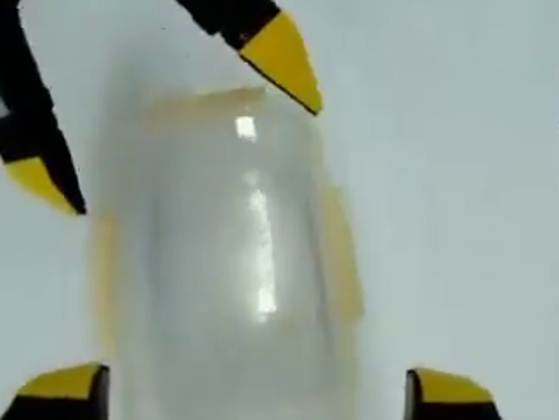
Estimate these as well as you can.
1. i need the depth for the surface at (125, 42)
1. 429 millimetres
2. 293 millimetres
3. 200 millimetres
2
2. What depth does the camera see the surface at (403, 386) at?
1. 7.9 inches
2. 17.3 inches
1
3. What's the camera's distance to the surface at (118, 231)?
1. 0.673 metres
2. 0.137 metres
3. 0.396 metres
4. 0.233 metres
4
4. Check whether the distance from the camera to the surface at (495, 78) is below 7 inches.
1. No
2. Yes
1
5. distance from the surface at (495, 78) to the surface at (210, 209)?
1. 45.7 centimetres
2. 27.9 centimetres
2
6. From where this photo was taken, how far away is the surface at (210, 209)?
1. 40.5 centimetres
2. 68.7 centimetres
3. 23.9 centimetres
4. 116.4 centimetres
3
